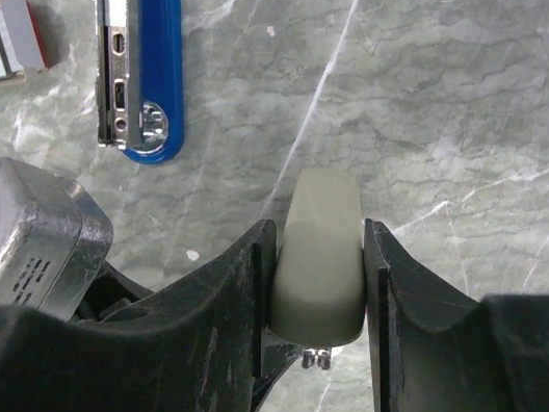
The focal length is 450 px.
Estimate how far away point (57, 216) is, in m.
0.113
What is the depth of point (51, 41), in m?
0.237
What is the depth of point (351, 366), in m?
0.263
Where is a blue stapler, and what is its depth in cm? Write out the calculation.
Pixel: (138, 83)
Endpoints: (97, 46), (182, 44)
Size in pixels = sqrt((182 - 97)^2 + (46 - 44)^2) = 85 px
True size: about 3.9 cm
Depth = focal length * true size / size in pixels = 450 * 3.9 / 85 = 20.6 cm
